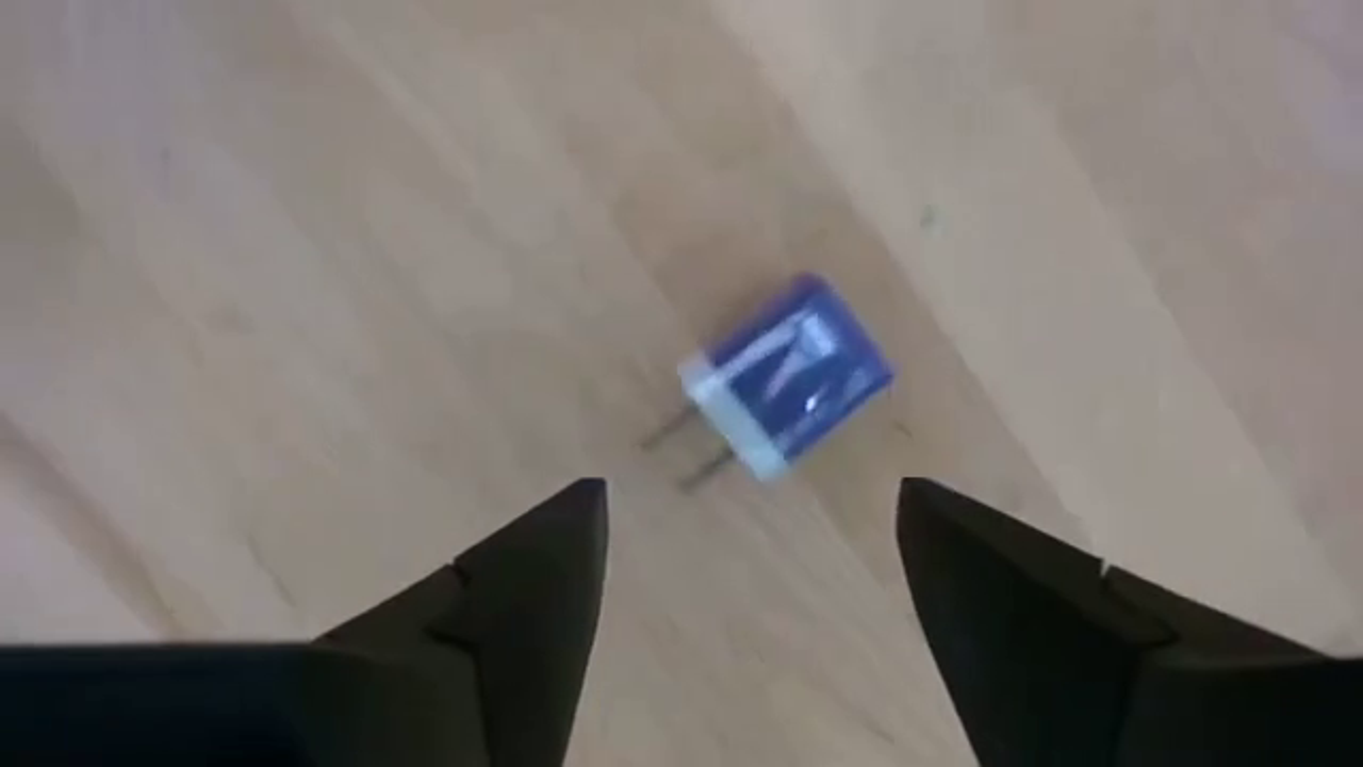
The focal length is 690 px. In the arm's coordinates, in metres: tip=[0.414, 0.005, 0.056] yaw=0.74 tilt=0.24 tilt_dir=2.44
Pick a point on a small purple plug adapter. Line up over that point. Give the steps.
Small purple plug adapter: pixel (784, 393)
Where the gripper would land: (742, 450)
Gap right in the image ~ 0.009 m
Gap up in the image ~ 0.012 m
Image right, in the arm's axes = (cos(yaw), sin(yaw)) = (cos(0.74), sin(0.74)) = (0.738, 0.674)
Image up, in the arm's axes = (-sin(yaw), cos(yaw)) = (-0.674, 0.738)
Move = gap right * image right + gap up * image up = 0.009 * (0.738, 0.674) + 0.012 * (-0.674, 0.738) = (-0.001, 0.015) m
New position = tip + move = (0.414, 0.005) + (-0.001, 0.015) = (0.413, 0.020) m
Distance to move = sqrt((-0.001)**2 + 0.015**2) = 0.015 m
Lined up to begin with (within 0.02 m)? 0.015 < 0.02, so yes
